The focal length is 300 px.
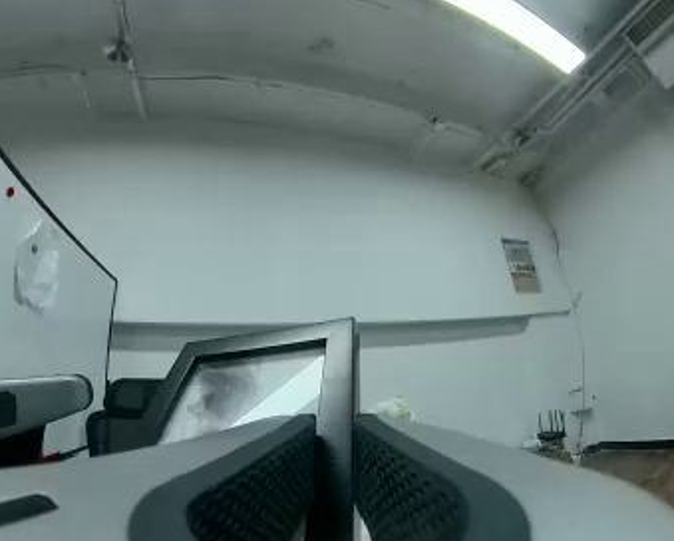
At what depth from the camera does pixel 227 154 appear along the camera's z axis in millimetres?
2076

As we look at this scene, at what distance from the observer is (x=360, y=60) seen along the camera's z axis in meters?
2.01

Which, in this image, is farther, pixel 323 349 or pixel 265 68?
pixel 265 68

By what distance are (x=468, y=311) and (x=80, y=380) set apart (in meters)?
2.40

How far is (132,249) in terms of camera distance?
1.64 meters

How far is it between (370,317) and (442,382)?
0.79 metres

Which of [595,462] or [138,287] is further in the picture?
[595,462]

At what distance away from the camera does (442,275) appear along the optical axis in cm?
226.2

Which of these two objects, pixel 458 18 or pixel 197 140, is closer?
pixel 458 18

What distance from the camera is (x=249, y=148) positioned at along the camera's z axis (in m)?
2.15

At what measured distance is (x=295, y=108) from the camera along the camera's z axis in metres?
2.18

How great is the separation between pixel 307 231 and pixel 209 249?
0.66 metres

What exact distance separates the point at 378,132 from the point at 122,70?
204.3 cm

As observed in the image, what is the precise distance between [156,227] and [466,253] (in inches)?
92.69

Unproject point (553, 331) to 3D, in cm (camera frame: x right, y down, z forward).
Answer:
(216.3, 60.5, 257.5)

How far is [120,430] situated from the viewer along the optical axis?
1.03 m

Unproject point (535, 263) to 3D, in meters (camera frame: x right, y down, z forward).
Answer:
(2.007, -0.073, 2.698)

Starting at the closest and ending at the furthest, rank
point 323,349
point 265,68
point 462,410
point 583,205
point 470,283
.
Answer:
point 323,349
point 265,68
point 462,410
point 470,283
point 583,205

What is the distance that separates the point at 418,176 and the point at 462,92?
0.84m

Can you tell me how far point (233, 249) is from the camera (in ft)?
6.04

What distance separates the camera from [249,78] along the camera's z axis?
1775 mm

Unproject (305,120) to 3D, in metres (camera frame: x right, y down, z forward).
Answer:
(-0.261, -1.224, 2.290)

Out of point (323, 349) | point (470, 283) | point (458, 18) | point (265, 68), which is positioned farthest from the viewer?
point (470, 283)
